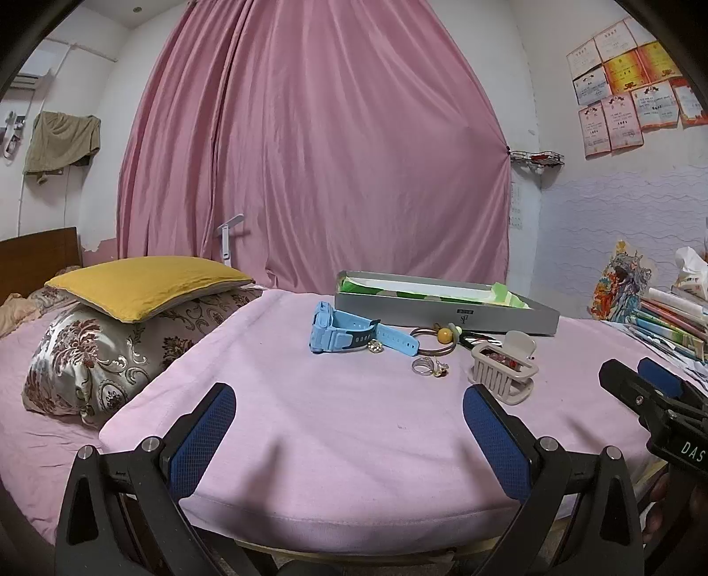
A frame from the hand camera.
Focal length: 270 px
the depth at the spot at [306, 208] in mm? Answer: 1308 millimeters
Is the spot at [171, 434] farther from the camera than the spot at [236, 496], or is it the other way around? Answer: the spot at [236, 496]
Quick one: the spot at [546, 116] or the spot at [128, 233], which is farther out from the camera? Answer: the spot at [128, 233]
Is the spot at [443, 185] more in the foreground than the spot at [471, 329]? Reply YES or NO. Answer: NO
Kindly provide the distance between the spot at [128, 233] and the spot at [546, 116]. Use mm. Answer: 2732 millimeters
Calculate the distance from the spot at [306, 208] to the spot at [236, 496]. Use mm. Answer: 1357 millimeters
